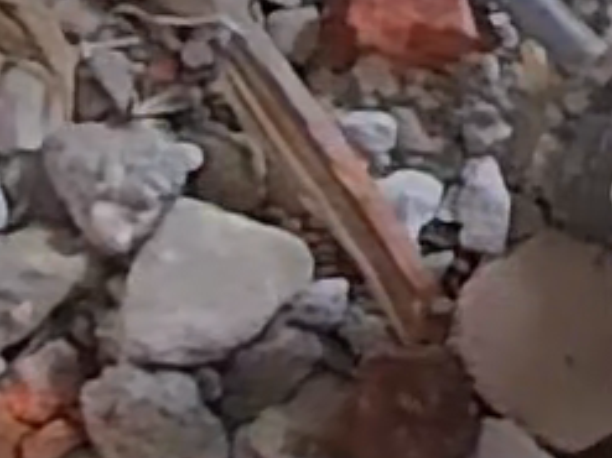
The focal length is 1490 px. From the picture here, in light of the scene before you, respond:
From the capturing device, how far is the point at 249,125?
0.737 m

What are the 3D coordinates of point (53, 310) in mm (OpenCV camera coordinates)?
(-123, 40, 744)

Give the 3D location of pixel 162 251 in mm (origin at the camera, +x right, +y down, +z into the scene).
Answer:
(-67, 11, 710)

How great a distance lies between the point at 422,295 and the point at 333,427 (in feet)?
0.247

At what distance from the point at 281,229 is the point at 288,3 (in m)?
0.109

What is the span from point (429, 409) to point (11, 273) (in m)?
0.226

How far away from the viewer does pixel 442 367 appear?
699 mm

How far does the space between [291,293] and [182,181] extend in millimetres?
77

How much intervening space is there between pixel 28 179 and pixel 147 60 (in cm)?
8.4

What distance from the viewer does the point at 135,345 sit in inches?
27.76

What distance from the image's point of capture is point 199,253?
70.7cm

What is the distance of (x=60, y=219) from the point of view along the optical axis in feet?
2.427

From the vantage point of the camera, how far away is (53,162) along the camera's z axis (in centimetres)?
74.2

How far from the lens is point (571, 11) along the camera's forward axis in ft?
2.258

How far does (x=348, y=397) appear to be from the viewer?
0.703 m

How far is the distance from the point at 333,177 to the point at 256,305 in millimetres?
72

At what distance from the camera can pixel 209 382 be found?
733mm

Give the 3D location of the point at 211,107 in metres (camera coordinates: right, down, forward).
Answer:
(-0.045, -0.058, 0.738)
